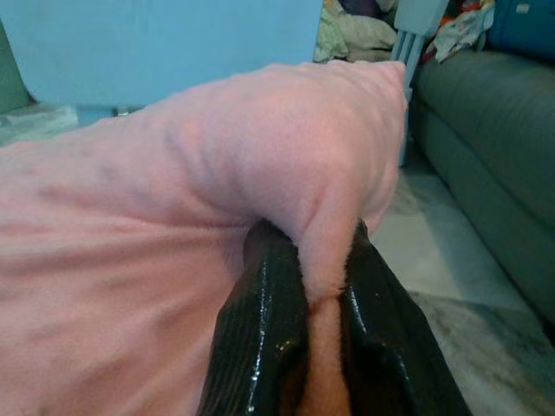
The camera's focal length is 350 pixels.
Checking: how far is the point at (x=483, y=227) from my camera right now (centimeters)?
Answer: 87.2
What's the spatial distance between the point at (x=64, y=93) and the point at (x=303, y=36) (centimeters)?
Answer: 28.6
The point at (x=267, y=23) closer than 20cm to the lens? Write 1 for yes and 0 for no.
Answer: 0
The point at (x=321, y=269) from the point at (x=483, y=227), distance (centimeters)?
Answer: 94.7
